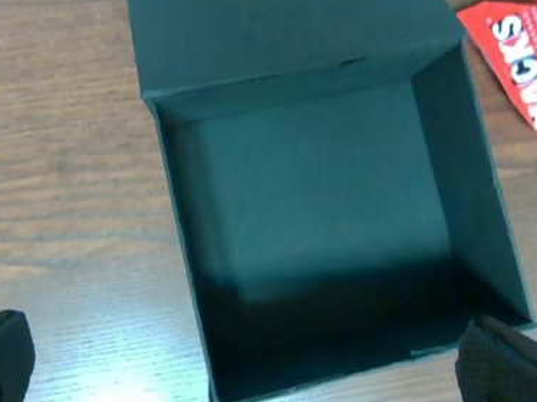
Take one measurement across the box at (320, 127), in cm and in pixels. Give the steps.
Real size ~ 21.3 cm
Opposite edges: (165, 162), (473, 94)
Size in pixels = sqrt((473 - 165)**2 + (162 - 94)**2) = 315 px
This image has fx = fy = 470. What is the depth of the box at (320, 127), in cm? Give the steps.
Depth = focal length * real size / size in pixels = 470 * 21.3 / 315 = 31.8 cm
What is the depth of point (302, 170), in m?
0.35
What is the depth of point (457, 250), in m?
0.34
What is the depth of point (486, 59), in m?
0.35
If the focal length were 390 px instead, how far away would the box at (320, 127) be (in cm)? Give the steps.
Depth = focal length * real size / size in pixels = 390 * 21.3 / 315 = 26.4 cm
